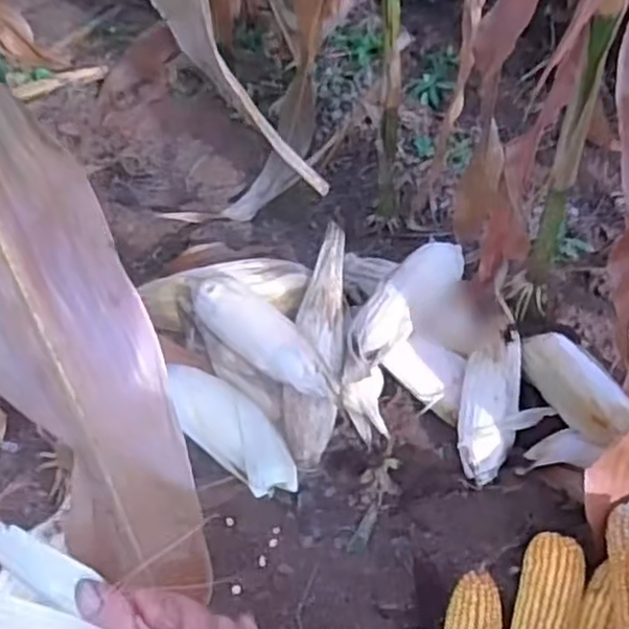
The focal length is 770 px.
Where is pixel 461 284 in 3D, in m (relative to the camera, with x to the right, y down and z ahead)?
(0.196, -0.039, 1.029)

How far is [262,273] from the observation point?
1.059 meters

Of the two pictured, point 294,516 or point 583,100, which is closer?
point 583,100

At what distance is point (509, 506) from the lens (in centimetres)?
89.5

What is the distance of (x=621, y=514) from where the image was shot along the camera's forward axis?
2.544ft

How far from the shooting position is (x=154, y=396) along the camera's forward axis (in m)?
0.403

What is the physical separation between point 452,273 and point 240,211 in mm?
439

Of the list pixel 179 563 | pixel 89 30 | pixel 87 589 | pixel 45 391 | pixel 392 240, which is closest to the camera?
pixel 87 589

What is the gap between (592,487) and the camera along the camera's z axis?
0.765 metres

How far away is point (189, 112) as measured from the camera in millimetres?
1527

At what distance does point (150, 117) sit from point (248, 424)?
846mm

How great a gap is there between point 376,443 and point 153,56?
39.51 inches

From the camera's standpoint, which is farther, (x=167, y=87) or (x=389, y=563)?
(x=167, y=87)

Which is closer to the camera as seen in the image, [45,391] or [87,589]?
[87,589]

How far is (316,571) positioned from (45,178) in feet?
1.928

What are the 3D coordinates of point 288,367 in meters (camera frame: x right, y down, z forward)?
(-0.030, 0.063, 0.911)

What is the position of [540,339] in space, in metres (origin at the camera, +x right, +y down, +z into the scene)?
(0.282, 0.031, 0.957)

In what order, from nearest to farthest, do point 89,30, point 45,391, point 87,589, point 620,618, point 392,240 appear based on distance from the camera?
1. point 87,589
2. point 45,391
3. point 620,618
4. point 392,240
5. point 89,30

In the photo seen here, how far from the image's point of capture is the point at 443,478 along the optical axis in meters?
0.920

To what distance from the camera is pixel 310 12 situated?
3.703 feet

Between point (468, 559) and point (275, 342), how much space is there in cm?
34.1

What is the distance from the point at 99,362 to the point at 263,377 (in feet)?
1.902

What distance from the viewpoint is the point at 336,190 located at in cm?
134.9
